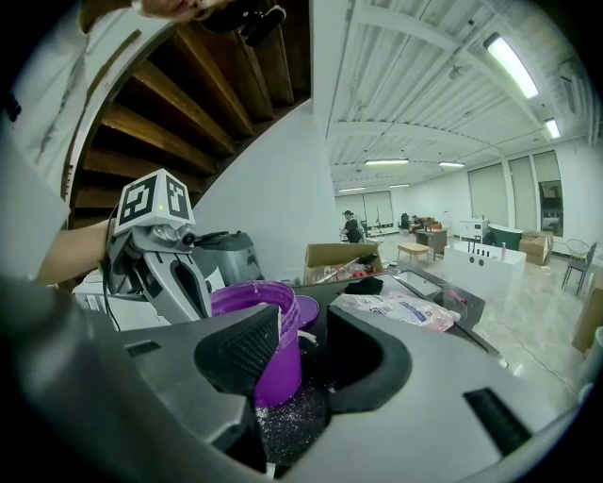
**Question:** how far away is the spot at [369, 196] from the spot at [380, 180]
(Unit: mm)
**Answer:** 566 mm

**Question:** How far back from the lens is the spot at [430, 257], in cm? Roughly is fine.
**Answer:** 290 cm

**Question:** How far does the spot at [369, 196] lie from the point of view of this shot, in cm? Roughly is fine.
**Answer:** 389 cm

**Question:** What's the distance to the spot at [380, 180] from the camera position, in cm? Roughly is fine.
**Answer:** 371 cm

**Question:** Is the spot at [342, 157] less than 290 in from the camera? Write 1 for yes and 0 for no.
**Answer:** 1

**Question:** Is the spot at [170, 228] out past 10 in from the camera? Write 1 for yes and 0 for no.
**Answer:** 0

